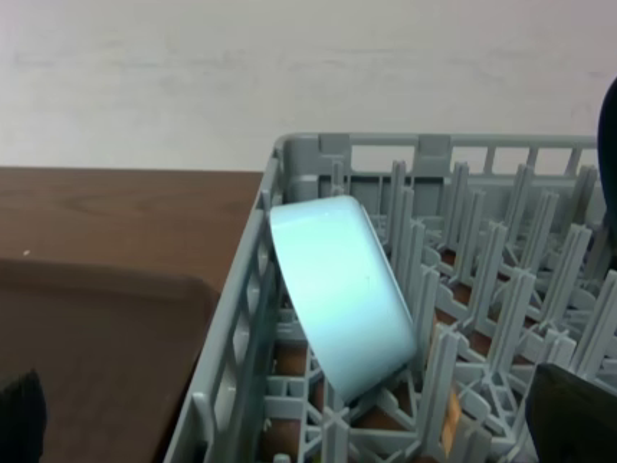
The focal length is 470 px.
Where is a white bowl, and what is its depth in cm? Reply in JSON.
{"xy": [344, 291], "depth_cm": 22.1}
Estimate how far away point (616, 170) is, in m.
0.314
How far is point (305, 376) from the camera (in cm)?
29.8
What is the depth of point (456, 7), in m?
0.511
